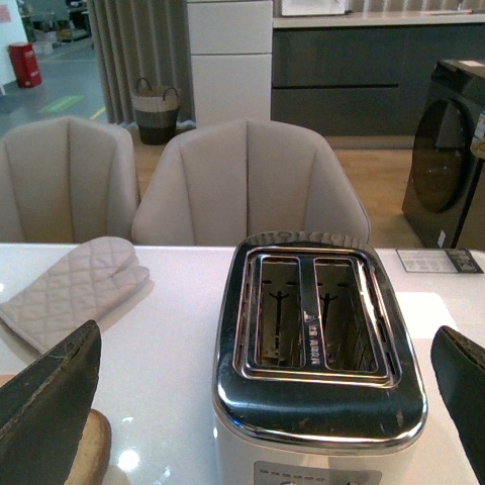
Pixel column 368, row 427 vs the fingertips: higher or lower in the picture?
lower

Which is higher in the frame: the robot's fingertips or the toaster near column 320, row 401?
the robot's fingertips

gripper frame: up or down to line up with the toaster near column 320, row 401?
down

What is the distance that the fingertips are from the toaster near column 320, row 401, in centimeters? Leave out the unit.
19.2

